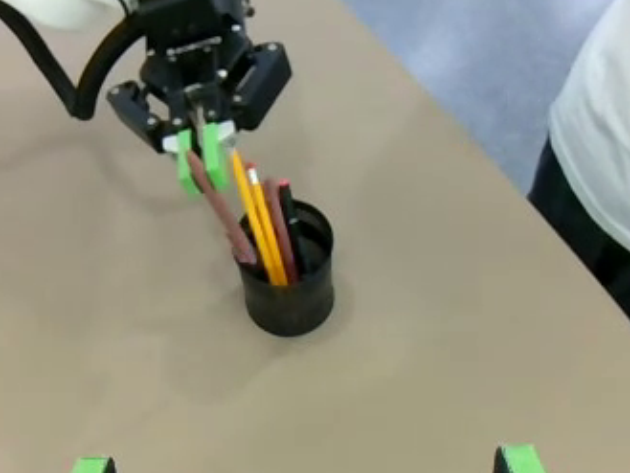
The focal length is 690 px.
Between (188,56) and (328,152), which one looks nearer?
(188,56)

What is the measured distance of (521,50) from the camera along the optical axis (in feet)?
7.03

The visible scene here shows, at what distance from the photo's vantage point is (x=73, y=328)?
2.066 feet

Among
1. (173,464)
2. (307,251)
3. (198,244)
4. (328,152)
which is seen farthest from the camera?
(328,152)

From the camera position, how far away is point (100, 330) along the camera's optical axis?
629 millimetres

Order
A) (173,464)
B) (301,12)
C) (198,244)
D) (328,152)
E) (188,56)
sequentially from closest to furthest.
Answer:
1. (188,56)
2. (173,464)
3. (198,244)
4. (328,152)
5. (301,12)

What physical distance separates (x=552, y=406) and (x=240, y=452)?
0.897ft

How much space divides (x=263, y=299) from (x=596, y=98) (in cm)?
42.9

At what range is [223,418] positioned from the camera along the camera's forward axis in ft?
1.90

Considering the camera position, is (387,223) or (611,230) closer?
(387,223)

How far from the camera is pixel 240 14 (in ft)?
1.63

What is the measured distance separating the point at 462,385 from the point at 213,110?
0.32 meters

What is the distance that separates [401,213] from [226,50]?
27.7cm

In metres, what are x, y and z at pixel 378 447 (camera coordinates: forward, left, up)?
(0.561, -0.053, -0.175)

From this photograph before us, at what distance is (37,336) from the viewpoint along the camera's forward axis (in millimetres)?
626

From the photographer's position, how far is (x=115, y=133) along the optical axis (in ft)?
2.48

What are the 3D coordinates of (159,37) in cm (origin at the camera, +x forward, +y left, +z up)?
(47.6, 11.0, 14.3)

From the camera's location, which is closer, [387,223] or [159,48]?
[159,48]

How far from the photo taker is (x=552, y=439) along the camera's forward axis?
556mm

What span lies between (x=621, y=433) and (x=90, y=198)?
0.57 m

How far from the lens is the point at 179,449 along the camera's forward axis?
56.6 centimetres

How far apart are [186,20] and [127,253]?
0.28 meters

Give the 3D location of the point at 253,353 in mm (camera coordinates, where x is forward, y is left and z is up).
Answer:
(611, 54, -104)
